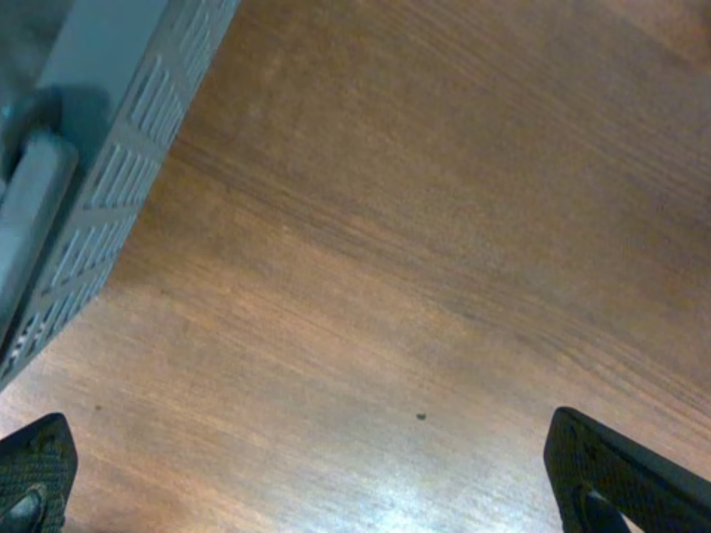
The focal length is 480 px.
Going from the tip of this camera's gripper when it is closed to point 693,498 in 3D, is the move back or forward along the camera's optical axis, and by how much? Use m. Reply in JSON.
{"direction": "back", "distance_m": 0.030}

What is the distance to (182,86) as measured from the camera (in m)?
0.252

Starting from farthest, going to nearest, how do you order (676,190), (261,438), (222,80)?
(676,190) → (261,438) → (222,80)

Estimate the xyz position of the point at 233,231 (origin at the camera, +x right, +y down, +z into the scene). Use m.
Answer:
(-0.095, -0.027, 0.365)

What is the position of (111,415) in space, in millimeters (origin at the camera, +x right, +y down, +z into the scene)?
(-192, 117, 361)

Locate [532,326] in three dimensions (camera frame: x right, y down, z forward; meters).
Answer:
(0.149, 0.051, 0.422)

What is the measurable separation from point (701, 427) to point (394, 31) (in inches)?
17.56

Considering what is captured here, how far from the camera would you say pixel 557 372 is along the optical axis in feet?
1.415

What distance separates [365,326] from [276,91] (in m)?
0.197

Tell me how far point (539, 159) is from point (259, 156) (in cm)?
22.8

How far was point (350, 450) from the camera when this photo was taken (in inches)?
15.86

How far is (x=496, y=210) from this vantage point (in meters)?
0.405

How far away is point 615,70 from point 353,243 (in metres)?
0.261

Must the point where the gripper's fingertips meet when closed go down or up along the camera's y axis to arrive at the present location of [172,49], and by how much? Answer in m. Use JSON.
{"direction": "up", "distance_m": 0.121}

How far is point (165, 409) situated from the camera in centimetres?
36.9

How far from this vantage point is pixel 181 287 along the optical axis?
14.25 inches

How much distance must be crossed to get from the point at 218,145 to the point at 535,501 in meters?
0.410

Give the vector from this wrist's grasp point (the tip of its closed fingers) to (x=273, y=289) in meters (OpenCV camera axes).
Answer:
(-0.057, -0.016, 0.281)

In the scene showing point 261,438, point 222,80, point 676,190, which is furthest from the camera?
point 676,190

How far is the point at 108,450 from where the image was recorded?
364 mm

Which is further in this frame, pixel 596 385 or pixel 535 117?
pixel 596 385

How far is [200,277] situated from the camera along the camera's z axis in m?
0.364

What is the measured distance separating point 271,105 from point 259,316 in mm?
163

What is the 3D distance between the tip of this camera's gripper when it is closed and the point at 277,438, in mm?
319

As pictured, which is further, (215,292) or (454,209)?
(454,209)

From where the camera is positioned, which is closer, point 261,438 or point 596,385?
point 261,438

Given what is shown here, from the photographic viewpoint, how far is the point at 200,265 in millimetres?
363
